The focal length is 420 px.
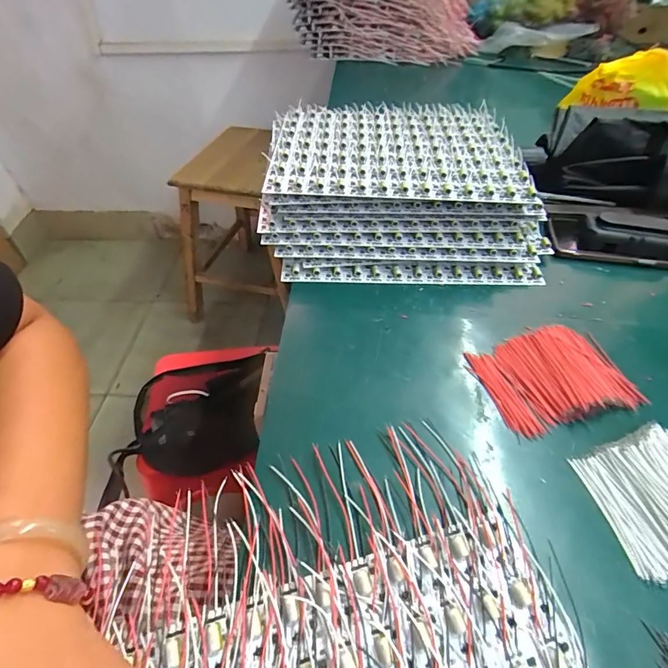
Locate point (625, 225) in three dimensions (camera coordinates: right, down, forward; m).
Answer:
(0.329, -0.123, 0.478)

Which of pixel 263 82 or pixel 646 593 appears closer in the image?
pixel 646 593

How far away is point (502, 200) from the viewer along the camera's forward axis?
45.0 cm

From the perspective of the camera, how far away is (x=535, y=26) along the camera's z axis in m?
0.897

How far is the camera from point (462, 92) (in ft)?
3.186

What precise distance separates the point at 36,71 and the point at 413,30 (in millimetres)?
1246

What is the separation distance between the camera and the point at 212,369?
713 mm

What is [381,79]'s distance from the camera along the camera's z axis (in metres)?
0.999

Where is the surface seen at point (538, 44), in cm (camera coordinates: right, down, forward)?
(43.6, -61.7, 90.1)

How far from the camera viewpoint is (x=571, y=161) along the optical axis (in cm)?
55.3

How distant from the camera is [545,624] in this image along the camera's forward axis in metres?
0.252

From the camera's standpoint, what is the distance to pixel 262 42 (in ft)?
3.567

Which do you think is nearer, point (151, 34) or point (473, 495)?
point (473, 495)

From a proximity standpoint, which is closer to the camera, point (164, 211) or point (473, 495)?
point (473, 495)

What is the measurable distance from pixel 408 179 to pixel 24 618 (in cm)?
47.3

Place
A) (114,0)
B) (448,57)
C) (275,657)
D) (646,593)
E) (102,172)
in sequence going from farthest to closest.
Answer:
(102,172), (114,0), (448,57), (646,593), (275,657)

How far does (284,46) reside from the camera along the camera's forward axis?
105.8 cm

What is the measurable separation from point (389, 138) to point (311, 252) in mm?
204

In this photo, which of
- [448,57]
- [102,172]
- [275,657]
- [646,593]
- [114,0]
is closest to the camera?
[275,657]

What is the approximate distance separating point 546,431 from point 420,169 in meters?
0.311

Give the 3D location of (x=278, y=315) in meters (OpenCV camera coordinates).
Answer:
(-0.185, -0.063, 1.410)

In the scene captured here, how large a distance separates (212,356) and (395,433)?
54.9 centimetres

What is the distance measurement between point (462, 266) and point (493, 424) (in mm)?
198
